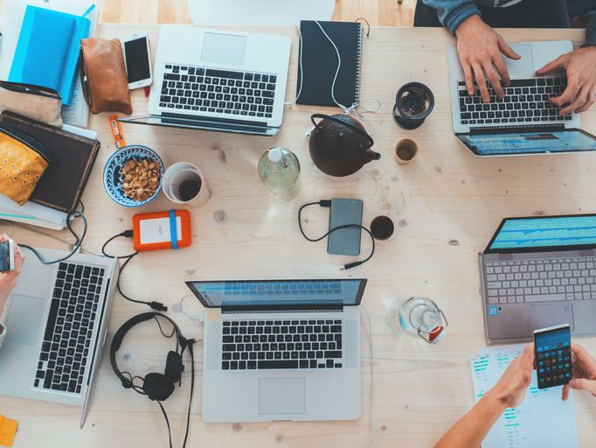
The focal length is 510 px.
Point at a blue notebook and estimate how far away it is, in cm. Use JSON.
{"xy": [49, 50], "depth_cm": 118.5}
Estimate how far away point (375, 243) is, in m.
1.199
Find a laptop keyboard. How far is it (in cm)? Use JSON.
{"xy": [70, 327], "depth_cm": 112.1}
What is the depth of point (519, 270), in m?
1.175
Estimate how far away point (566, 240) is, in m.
1.148
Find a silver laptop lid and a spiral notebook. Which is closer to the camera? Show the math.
Silver laptop lid: pixel (279, 294), depth ≈ 109.8 cm
Spiral notebook: pixel (328, 63), depth ≈ 125.0 cm
Compare the depths: 109.8 < 125.0
Closer: silver laptop lid
